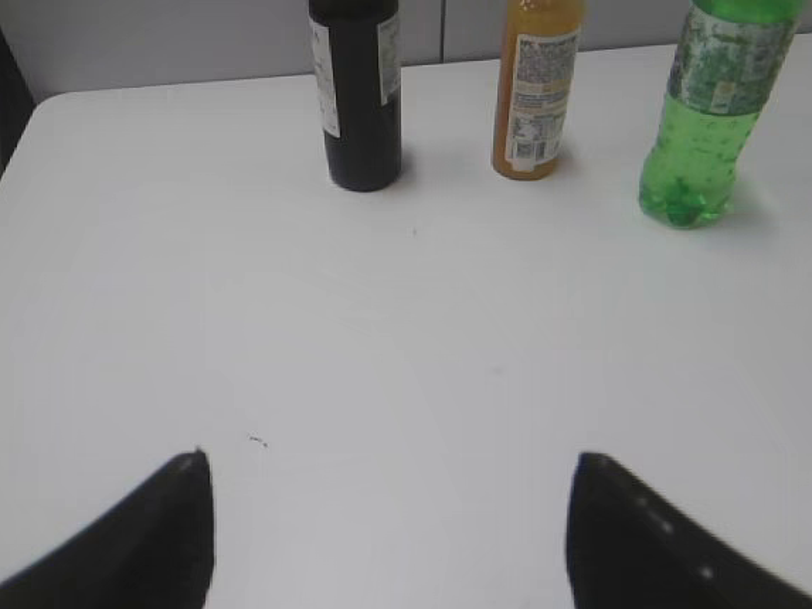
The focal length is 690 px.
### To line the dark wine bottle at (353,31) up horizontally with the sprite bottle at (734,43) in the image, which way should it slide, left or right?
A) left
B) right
B) right

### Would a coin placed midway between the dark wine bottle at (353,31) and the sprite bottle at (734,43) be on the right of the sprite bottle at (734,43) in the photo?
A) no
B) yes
A) no

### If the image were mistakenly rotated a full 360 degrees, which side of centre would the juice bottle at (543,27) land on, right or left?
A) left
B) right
B) right

